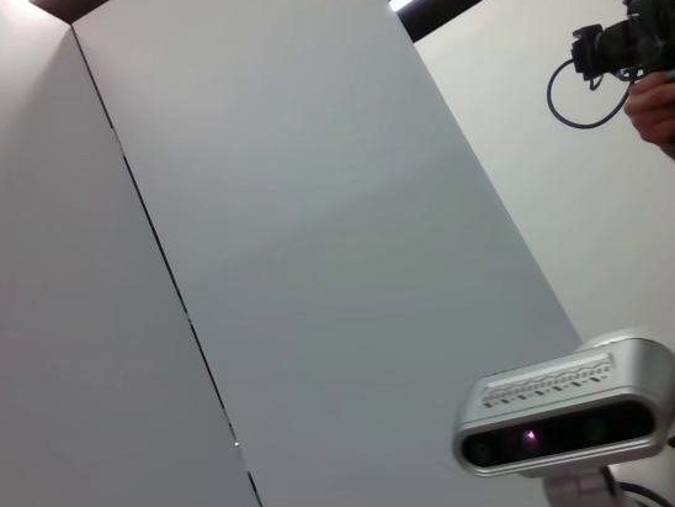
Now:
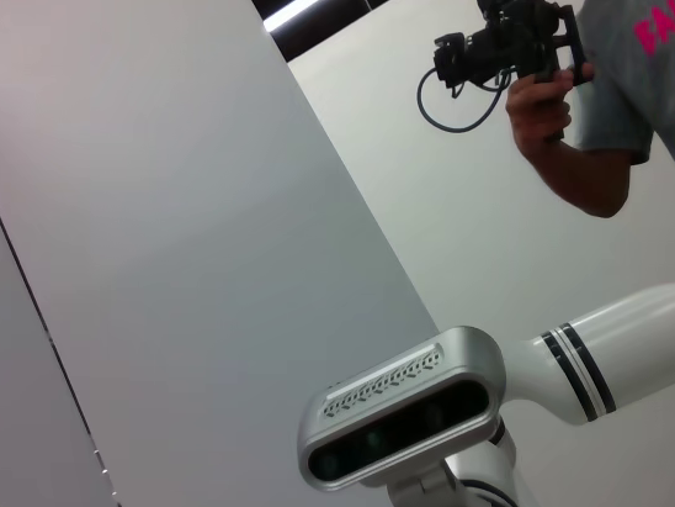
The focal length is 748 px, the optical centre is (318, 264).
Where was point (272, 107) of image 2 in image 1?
[401, 91]
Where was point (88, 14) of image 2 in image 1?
[224, 3]
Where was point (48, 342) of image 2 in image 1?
[184, 317]
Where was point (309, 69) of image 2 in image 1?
[429, 54]
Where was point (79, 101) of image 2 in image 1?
[215, 88]
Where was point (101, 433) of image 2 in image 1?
[231, 405]
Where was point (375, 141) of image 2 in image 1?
[496, 126]
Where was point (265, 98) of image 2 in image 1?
[394, 81]
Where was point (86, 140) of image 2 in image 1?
[221, 125]
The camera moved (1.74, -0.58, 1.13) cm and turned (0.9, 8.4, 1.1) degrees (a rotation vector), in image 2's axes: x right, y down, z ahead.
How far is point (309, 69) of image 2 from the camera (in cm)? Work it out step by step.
In image 1: (429, 54)
Lens distortion: small
With the camera's turn undone = (429, 54) rotated by (-0.9, -8.4, -1.1) degrees = (314, 68)
Parallax in x = 314 - 309 = 5 px, too small to triangulate
Estimated depth ~ 267.6 cm
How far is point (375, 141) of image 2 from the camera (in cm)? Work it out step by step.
In image 1: (496, 126)
Lens distortion: small
With the camera's turn undone = (496, 126) rotated by (-0.9, -8.4, -1.1) degrees = (380, 139)
Parallax in x = 380 - 375 = 5 px, too small to triangulate
Estimated depth ~ 255.4 cm
